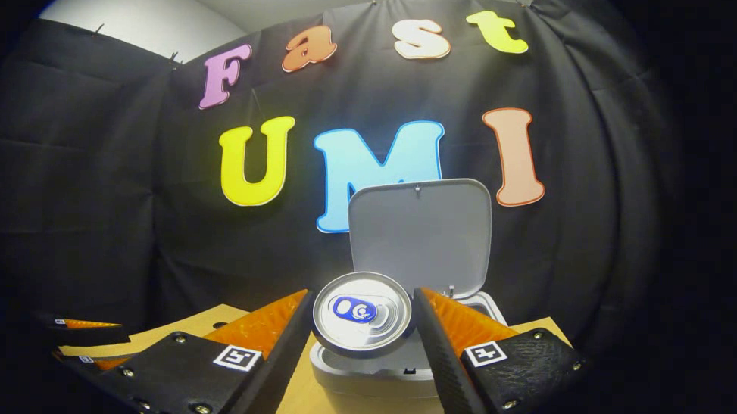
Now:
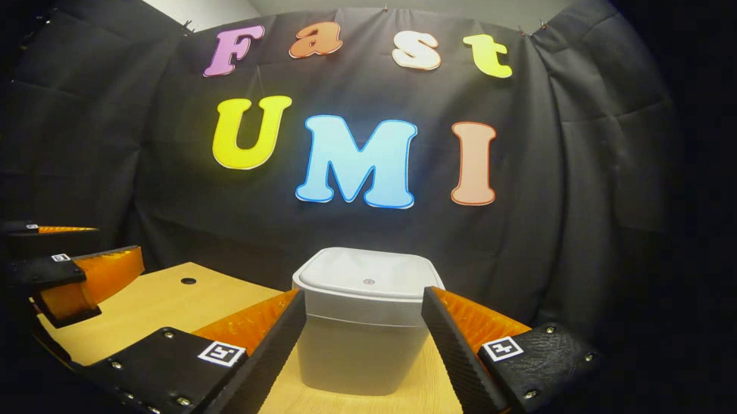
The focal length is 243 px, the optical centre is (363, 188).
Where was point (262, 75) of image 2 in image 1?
[258, 97]
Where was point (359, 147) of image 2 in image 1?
[380, 161]
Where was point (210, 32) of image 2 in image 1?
[198, 61]
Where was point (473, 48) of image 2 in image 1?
[480, 26]
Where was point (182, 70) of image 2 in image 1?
[177, 105]
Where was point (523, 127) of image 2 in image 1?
[556, 104]
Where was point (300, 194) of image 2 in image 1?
[322, 226]
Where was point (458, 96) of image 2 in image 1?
[479, 81]
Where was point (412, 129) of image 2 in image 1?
[437, 129]
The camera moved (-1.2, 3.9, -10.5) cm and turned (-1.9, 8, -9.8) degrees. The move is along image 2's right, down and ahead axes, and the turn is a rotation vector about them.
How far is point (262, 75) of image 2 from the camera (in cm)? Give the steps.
In image 1: (258, 97)
Lens distortion: too large to triangulate
Depth ≈ 76.0 cm
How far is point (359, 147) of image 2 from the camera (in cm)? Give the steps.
In image 1: (380, 161)
Lens distortion: small
With the camera's turn undone = (380, 161) rotated by (1.9, -8, 9.8) degrees = (351, 153)
Disparity in x = 351 - 359 = -8 px, too small to triangulate
Depth ≈ 73.2 cm
